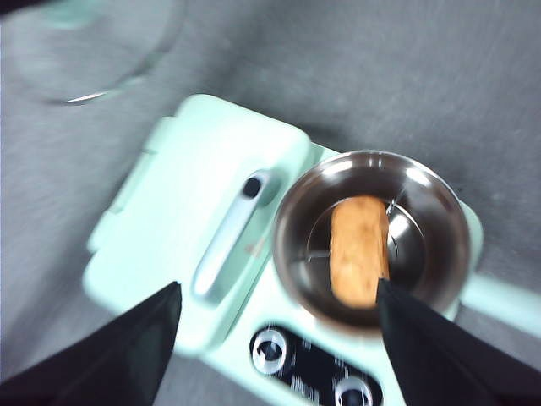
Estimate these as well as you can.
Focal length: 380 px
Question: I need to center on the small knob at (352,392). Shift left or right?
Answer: Confirmed: right.

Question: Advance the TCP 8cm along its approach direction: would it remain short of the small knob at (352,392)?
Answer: Yes

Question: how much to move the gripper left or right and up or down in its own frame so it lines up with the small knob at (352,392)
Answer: You'd move 6.5cm right and 20.4cm down.

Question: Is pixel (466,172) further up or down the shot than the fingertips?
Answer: In the shot, pixel (466,172) appears further up.

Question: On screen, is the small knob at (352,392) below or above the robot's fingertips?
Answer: In the shot, the small knob at (352,392) is below the robot's fingertips.

